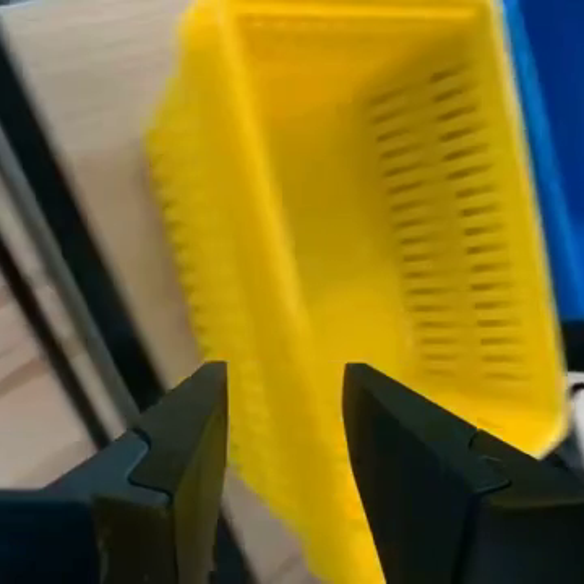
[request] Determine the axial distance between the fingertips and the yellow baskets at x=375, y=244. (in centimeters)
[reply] 12.7 cm
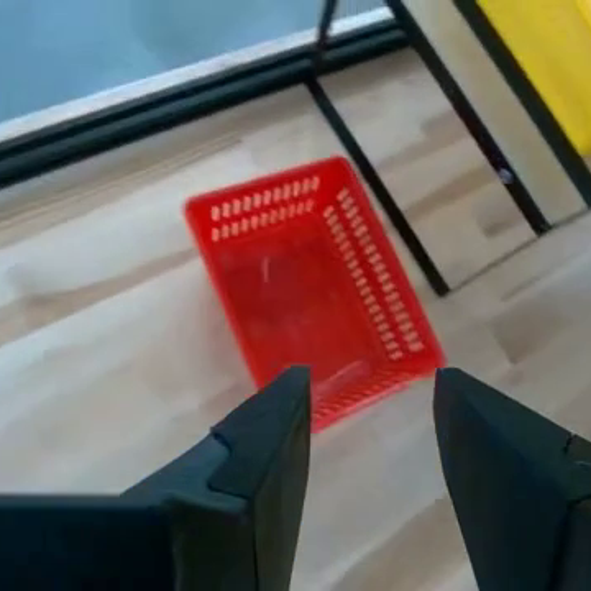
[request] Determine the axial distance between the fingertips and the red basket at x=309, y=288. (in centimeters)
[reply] 26.1 cm
